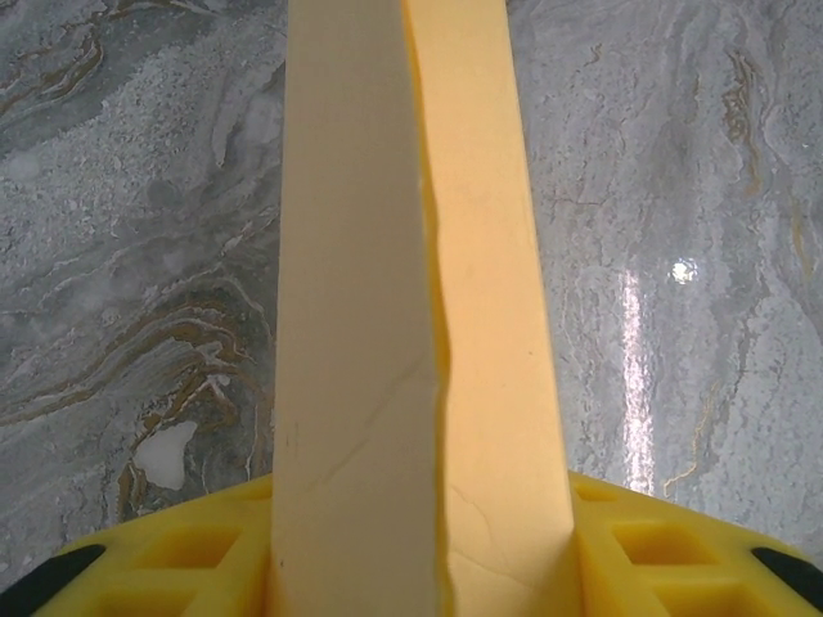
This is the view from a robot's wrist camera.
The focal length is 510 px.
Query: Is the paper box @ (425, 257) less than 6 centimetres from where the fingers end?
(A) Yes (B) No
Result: (A)
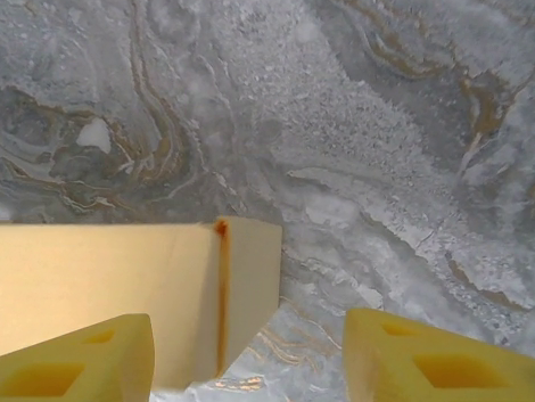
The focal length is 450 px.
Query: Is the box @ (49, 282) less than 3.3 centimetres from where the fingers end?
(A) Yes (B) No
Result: (B)
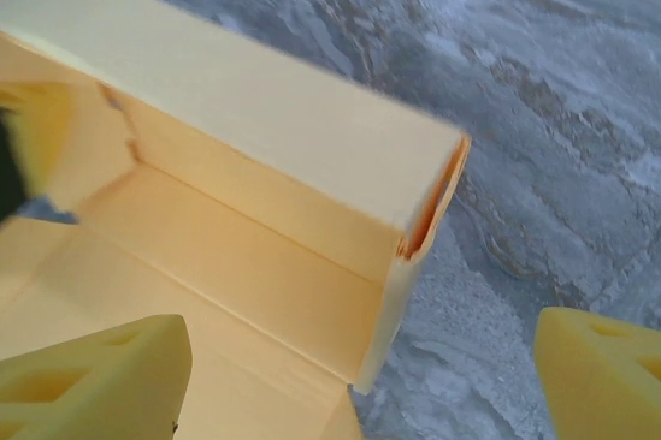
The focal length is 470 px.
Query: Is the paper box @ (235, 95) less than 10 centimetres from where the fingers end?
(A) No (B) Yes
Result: (B)
